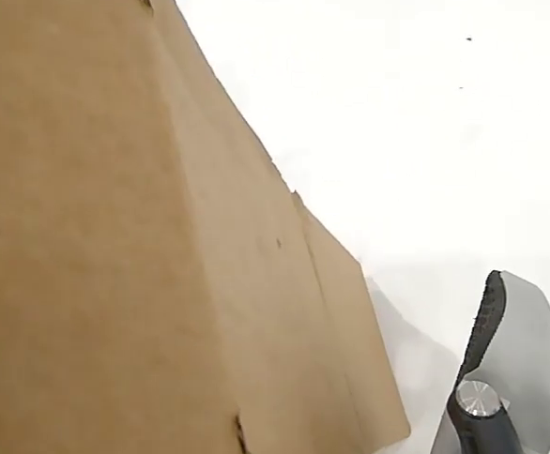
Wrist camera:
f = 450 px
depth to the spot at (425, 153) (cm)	23.4
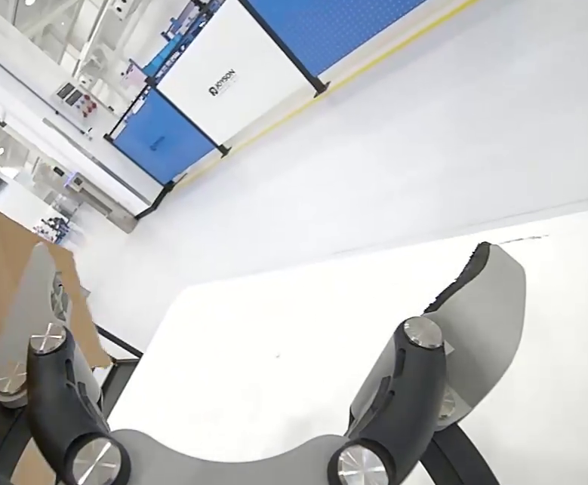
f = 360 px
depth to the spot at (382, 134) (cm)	194.2
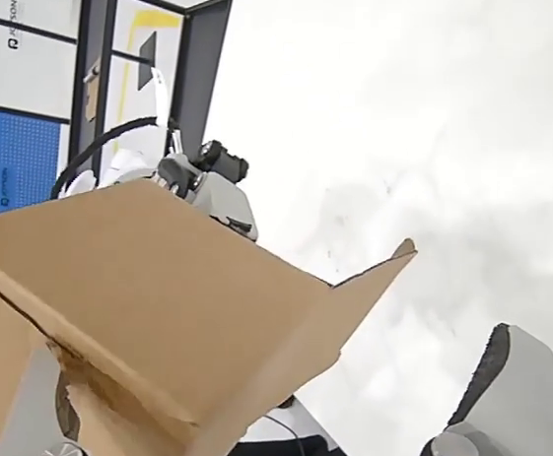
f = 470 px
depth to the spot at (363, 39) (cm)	49.0
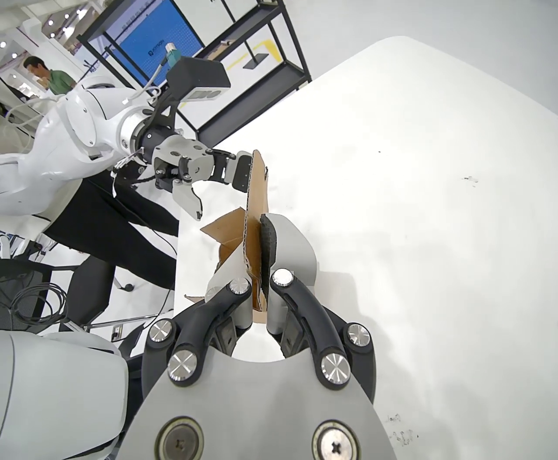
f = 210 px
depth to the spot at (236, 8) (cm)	274.8
